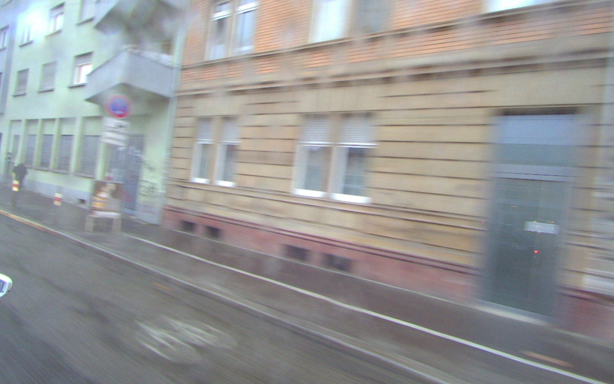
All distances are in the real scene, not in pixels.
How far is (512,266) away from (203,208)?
760 centimetres

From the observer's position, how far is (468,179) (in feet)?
18.6

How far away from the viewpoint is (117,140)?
8.28 m

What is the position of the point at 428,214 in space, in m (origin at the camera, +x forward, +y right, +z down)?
(5.95, 2.26, 0.25)

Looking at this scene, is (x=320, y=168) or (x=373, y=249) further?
(x=320, y=168)

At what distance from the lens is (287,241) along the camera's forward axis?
24.6ft

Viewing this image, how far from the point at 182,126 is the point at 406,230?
740 cm

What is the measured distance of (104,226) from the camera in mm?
8235

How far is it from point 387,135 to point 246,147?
3825mm

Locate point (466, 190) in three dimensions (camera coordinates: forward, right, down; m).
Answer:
(5.66, 2.83, -0.17)

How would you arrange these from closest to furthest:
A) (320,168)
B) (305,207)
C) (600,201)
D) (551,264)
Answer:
(600,201), (551,264), (305,207), (320,168)

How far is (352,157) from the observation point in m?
7.52

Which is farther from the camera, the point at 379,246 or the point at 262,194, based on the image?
the point at 262,194

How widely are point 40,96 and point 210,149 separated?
12.4 meters

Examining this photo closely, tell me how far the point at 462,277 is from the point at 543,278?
1225 mm

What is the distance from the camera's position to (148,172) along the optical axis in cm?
1069

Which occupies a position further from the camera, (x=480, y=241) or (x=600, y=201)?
(x=480, y=241)

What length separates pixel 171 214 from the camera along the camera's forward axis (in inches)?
384

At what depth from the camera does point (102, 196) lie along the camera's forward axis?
8.00 metres

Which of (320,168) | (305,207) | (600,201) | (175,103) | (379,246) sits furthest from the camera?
(175,103)

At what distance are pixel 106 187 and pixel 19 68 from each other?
53.1 ft

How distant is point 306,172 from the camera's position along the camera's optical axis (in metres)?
8.13

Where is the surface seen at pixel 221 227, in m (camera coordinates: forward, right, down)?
(8.64, -2.37, 0.69)
